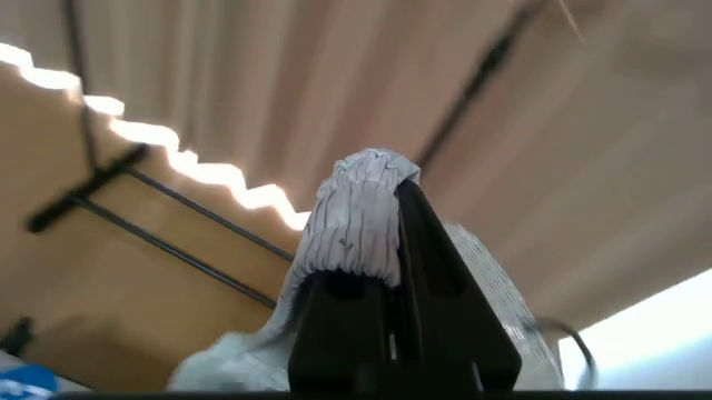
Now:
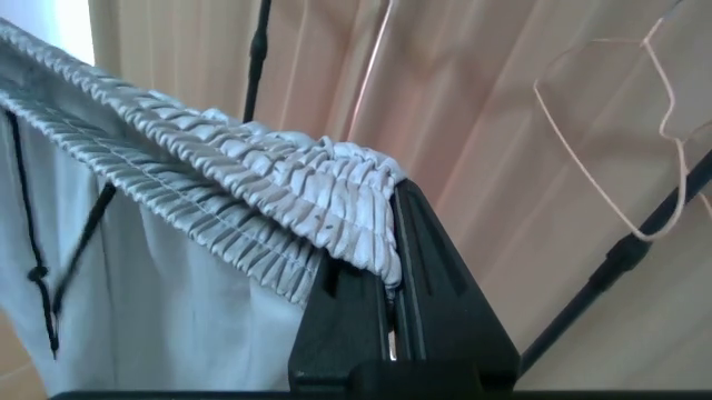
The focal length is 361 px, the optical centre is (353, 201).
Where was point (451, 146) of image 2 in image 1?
out of view
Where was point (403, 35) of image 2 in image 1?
out of view
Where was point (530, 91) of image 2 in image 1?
out of view
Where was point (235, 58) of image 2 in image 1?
out of view
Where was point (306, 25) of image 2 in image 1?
out of view
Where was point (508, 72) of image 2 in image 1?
out of view
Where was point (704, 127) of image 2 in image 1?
out of view
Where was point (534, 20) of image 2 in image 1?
out of view
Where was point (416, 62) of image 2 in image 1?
out of view
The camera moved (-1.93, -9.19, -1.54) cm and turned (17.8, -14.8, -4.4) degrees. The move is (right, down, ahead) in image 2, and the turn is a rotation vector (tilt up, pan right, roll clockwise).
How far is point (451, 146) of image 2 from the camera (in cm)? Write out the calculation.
In image 1: out of view, so can't triangulate
Depth by eye ≈ 75.1 cm
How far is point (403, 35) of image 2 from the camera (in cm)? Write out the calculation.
In image 1: out of view, so can't triangulate
Depth by eye ≈ 71.4 cm
